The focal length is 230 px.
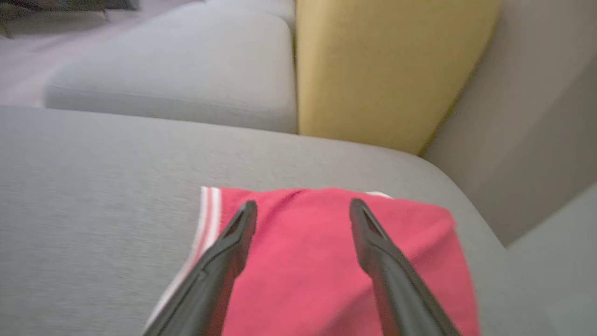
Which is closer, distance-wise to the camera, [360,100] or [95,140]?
[95,140]

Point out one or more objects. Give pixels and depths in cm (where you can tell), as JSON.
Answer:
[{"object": "garment", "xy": [298, 270]}, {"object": "beige wall", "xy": [522, 140], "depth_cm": 35.1}]

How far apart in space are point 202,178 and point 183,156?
0.06m

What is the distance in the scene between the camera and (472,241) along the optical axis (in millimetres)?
314

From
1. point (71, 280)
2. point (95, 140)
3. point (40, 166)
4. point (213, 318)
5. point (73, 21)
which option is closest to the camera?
point (213, 318)

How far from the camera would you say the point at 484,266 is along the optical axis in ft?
0.94

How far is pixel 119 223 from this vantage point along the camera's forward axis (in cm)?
21.9

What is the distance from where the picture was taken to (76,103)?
442mm

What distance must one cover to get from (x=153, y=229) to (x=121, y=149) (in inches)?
6.11

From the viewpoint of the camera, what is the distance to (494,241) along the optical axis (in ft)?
1.06

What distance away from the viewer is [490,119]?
0.40 metres

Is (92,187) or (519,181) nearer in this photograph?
(92,187)

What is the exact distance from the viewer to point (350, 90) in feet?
1.43

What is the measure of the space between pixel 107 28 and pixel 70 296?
9.019 ft

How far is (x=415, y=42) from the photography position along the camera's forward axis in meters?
0.38

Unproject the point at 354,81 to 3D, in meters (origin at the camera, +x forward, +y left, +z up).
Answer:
(0.424, -0.104, 0.194)

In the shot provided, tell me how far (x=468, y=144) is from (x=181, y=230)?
0.52m

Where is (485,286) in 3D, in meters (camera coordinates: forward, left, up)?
(0.263, -0.220, -0.118)
